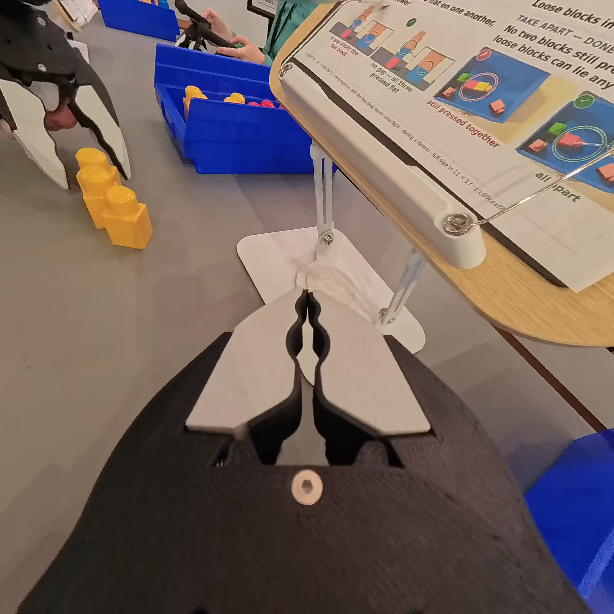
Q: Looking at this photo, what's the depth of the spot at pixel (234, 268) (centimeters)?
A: 30.4 cm.
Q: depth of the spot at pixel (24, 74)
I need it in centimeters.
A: 24.8 cm.
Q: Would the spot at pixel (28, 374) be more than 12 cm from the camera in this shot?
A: Yes.
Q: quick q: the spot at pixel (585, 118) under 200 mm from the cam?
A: Yes.
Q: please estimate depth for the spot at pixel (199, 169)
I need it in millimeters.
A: 395 mm.
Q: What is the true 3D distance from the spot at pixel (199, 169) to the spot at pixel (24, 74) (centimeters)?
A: 18.3 cm.
